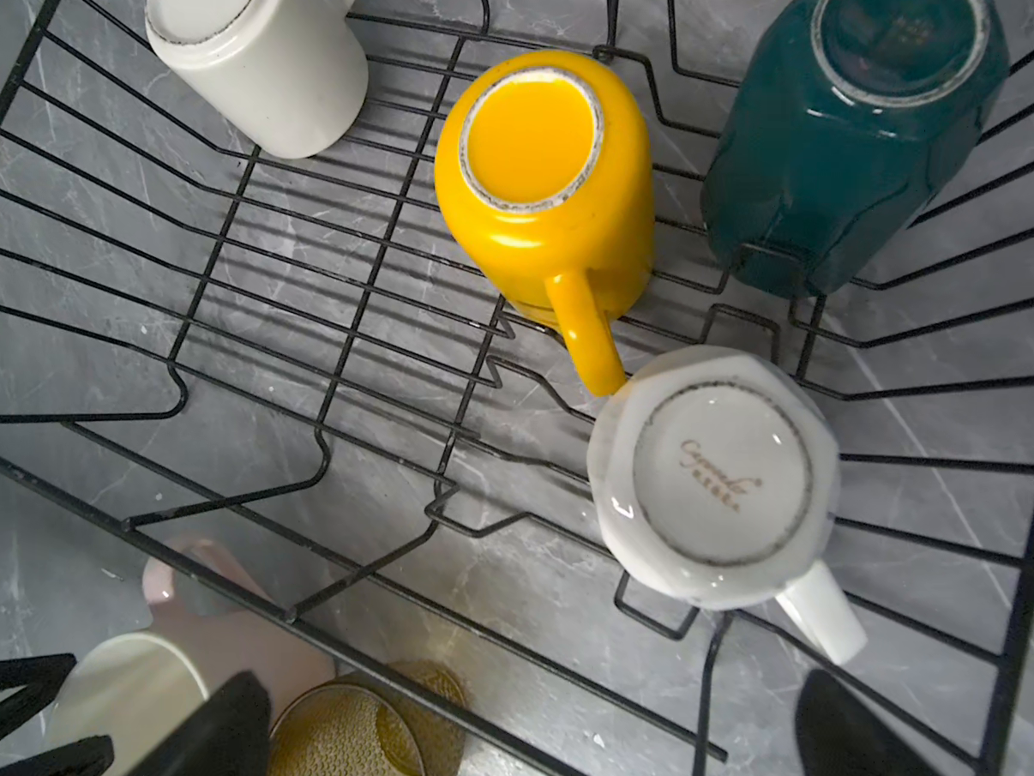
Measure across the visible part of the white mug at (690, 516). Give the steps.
Actual span ≈ 6.1 cm
Edge pixels: (601, 530), (836, 494)
Span in the image = √((836 - 601)² + (530 - 494)²) = 238 px
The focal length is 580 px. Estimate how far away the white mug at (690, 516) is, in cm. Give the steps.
Depth = focal length × actual span / span in the image = 580 × 6.1 / 238 = 14.9 cm
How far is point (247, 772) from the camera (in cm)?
9.7
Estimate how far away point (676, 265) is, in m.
0.303
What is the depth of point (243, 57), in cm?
27.3
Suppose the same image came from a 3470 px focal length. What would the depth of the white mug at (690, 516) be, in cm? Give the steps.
Depth = focal length × actual span / span in the image = 3470 × 6.1 / 238 = 88.9 cm
